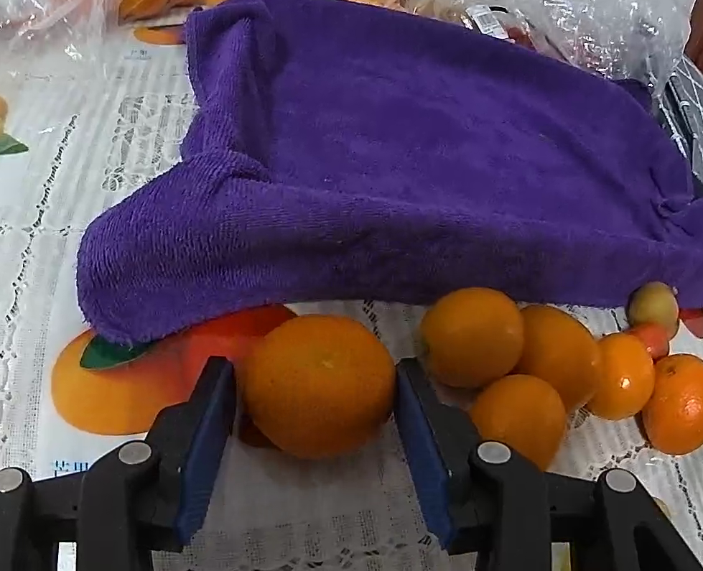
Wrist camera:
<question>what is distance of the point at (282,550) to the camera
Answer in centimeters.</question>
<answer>10.0 cm</answer>
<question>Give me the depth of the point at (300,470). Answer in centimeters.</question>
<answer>11.4 cm</answer>
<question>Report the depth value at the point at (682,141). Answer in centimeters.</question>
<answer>31.0 cm</answer>
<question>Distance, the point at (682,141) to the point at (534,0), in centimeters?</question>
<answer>19.1 cm</answer>
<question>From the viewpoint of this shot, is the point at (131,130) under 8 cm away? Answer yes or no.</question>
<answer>no</answer>
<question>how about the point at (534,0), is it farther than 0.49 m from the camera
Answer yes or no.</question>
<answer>no</answer>
